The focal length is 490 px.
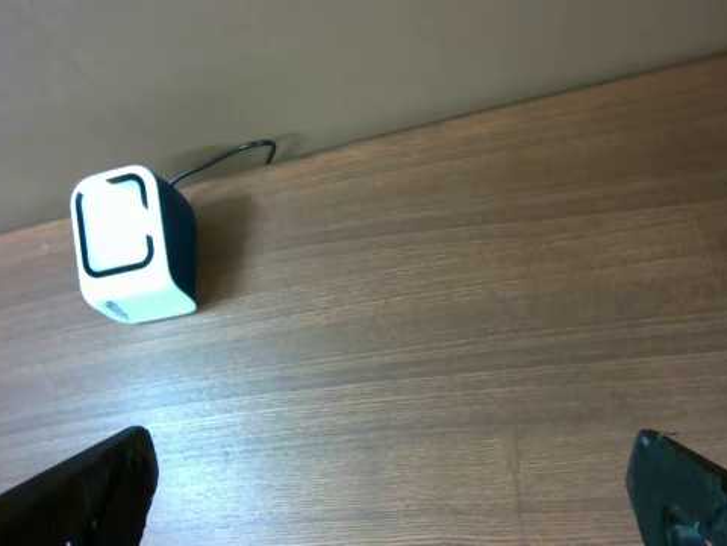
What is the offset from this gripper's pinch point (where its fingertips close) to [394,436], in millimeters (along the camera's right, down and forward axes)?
(19, 89, 278)

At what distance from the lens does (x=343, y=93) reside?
1.406 feet

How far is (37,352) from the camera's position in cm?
50.6

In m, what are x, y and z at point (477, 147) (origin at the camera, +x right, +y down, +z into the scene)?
(0.104, -0.114, 0.441)

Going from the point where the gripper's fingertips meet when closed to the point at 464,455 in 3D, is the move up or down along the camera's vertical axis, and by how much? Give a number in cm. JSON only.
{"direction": "down", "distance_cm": 9.8}

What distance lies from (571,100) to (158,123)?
1.227 ft

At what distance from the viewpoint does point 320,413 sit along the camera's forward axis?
396 mm

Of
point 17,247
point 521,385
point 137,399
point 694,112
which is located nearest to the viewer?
point 521,385

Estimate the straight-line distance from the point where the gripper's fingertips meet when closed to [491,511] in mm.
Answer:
286

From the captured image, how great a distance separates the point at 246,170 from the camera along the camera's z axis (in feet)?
1.677

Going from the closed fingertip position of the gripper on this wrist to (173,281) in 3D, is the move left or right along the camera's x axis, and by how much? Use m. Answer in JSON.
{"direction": "left", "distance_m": 0.166}

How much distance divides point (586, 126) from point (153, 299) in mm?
406

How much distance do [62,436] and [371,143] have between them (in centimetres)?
39.3

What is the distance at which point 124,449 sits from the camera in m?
0.087

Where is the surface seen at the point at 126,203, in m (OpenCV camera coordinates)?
(-0.202, -0.059, 0.431)

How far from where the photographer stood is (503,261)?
39.6cm

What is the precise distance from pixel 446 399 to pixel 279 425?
0.137m

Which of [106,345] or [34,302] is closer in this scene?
[106,345]

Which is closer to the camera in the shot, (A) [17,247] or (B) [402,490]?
(B) [402,490]

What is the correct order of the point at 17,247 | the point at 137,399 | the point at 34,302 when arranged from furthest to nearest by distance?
1. the point at 17,247
2. the point at 34,302
3. the point at 137,399

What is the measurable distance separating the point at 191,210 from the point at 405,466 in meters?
0.308

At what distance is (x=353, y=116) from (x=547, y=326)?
0.833 feet

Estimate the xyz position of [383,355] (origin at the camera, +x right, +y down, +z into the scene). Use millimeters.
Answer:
(17, 67, 398)

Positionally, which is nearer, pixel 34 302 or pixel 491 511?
pixel 491 511

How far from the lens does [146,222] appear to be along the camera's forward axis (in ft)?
1.397

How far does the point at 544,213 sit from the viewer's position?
0.400 meters

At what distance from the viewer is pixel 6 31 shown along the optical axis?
36.2 centimetres
